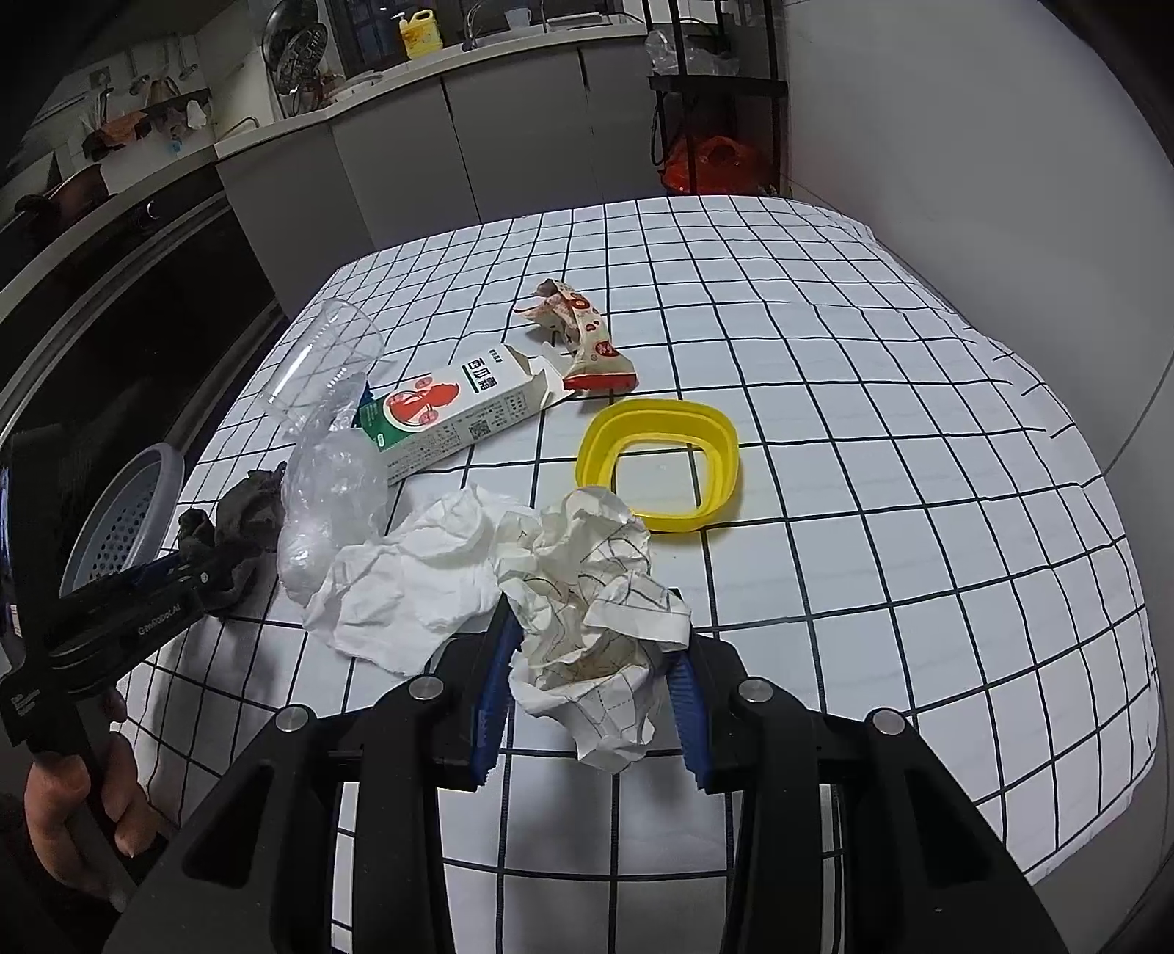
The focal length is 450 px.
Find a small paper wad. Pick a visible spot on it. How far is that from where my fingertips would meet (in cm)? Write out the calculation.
Where the fingertips would meet: pixel (593, 624), depth: about 12.9 cm
Small paper wad: pixel (601, 624), depth: about 8.9 cm
Ahead = object depth - fingertip depth = 8.9 - 12.9 = -4.0 cm
Right of the fingertips: about 0.1 cm
Down from the fingertips: about -1.2 cm
Distance = sqrt(ahead^2 + right^2 + down^2) = sqrt((-4.0)^2 + 0.1^2 + (-1.2)^2) = 4.2 cm
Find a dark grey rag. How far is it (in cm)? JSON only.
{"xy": [250, 514], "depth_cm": 20.9}
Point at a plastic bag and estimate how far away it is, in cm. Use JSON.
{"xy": [336, 475], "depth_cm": 18.7}
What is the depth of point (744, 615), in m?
0.166
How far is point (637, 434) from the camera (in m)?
0.229
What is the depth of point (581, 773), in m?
0.137
